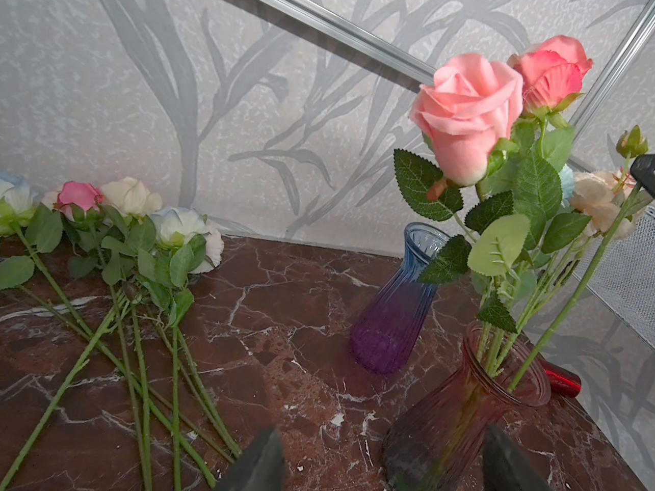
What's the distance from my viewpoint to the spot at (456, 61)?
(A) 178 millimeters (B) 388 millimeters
A

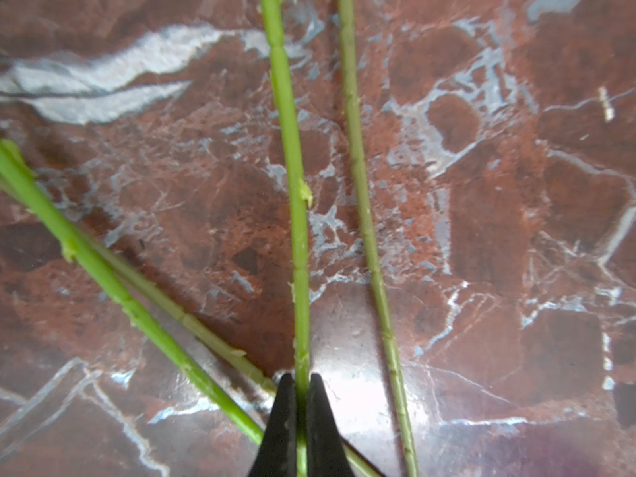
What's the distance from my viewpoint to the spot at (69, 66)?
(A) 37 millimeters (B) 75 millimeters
B

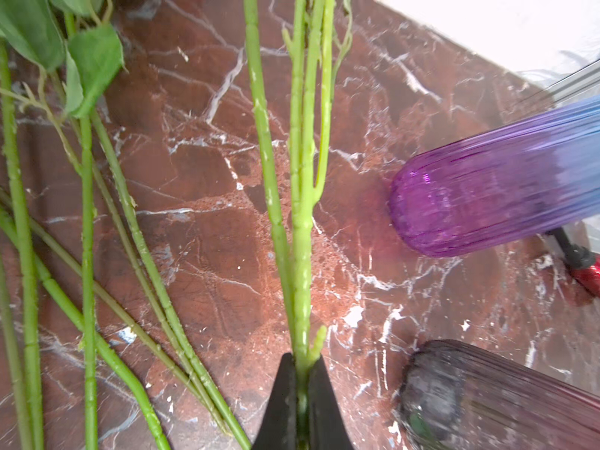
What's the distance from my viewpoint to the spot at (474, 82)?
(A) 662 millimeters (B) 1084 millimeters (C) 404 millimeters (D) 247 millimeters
C

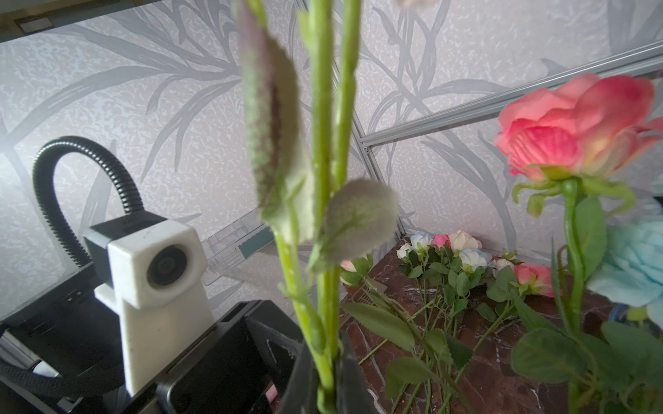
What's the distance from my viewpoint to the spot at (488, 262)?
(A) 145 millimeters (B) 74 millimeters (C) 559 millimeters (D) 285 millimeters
C

